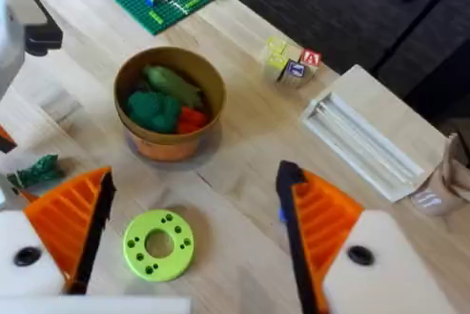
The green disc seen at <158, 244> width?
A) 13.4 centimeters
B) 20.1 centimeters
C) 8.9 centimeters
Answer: C
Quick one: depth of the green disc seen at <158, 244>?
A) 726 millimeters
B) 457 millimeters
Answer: B
